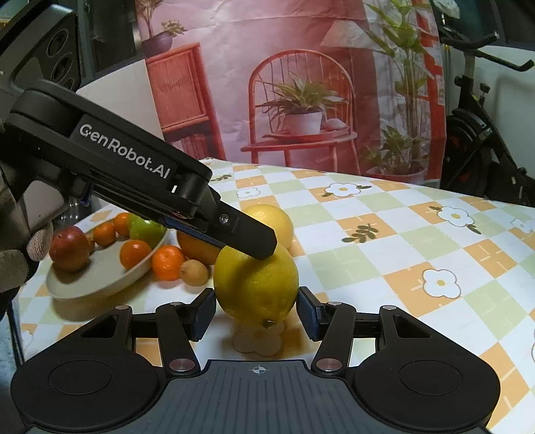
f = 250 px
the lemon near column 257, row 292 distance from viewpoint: 0.13 metres.
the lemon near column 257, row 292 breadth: 0.05 metres.
